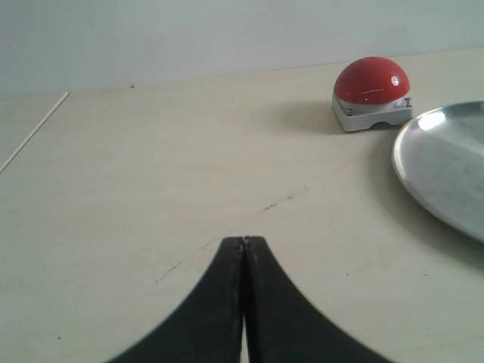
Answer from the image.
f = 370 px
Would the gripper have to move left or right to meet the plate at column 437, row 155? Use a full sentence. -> To reach the plate at column 437, row 155, the hand has to go right.
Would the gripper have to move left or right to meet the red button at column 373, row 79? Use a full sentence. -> To reach the red button at column 373, row 79, the hand has to go right.
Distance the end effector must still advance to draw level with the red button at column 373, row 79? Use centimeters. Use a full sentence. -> For the fingertips to be even with the red button at column 373, row 79, the arm must advance 36.2 centimeters.
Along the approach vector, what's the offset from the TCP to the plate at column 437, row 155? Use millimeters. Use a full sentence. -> Ignoring sideways offset, the plate at column 437, row 155 is ahead of the fingertips along the approach axis by 287 millimeters.
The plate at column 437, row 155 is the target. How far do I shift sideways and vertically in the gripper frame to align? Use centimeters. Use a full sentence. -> To center the plate at column 437, row 155 on the tool axis, the gripper moves 21.3 centimeters right and 6.3 centimeters down.
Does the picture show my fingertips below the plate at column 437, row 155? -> Yes.
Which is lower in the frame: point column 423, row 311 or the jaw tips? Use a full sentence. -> In the frame, point column 423, row 311 appears lower than the jaw tips.
